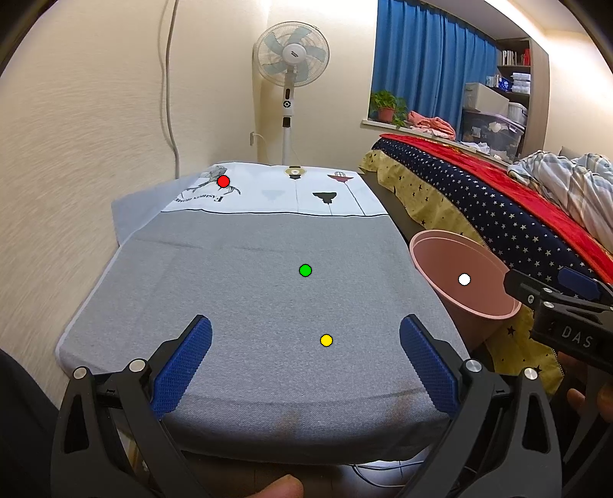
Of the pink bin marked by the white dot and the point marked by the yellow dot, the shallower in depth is the point marked by the yellow dot.
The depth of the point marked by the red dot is 58.5 cm.
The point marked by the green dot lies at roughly 31.2 cm from the camera.
